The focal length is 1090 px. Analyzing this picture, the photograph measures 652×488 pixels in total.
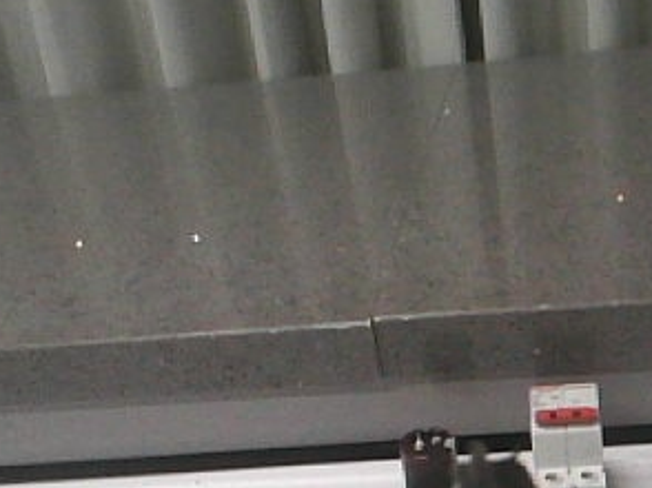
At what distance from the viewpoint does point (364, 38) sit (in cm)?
121.7

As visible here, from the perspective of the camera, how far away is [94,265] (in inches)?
30.04

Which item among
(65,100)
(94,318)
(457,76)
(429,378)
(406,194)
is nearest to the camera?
(429,378)

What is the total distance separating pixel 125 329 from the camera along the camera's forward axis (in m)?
0.657

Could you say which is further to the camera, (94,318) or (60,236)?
(60,236)

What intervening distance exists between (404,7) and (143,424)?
675mm

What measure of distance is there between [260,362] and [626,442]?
220 millimetres

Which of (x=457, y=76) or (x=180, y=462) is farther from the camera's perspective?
(x=457, y=76)

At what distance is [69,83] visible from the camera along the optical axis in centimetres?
129.3

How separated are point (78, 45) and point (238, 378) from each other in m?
0.743

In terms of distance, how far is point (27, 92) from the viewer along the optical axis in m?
1.342

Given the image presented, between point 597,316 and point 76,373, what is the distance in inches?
11.91

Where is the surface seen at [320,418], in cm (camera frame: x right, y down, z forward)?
(-0.3, 10.4, 65.7)

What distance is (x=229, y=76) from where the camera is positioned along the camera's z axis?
1289 mm

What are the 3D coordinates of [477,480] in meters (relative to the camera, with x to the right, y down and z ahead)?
(0.015, 0.024, 0.108)

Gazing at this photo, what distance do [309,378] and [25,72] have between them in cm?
81.9

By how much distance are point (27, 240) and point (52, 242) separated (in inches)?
0.95

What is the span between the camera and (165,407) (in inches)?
26.34

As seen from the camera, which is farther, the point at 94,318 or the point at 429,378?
the point at 94,318

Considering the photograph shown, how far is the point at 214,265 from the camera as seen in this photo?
2.395ft

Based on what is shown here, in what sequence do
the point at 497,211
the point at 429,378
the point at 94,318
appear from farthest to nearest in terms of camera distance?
the point at 497,211 > the point at 94,318 > the point at 429,378

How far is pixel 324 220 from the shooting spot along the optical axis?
0.780m

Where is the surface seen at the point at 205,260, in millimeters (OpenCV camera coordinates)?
(-80, 11, 741)
